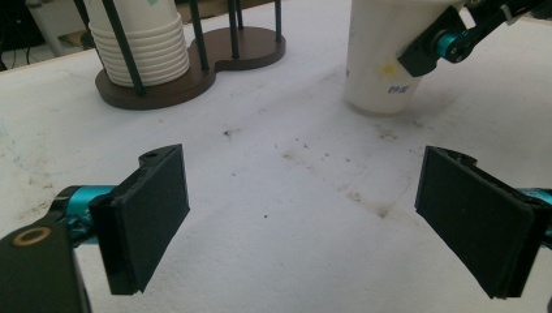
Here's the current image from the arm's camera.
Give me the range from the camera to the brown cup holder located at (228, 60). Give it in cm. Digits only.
28.2
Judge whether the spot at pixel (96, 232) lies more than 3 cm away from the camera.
yes
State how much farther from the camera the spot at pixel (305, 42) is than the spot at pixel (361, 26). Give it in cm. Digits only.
16.5
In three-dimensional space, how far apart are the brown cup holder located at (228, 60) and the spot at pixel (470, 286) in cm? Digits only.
25.7
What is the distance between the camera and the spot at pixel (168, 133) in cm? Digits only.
20.8
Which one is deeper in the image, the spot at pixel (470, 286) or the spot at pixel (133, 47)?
spot at pixel (133, 47)
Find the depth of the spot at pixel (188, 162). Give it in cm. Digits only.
18.4
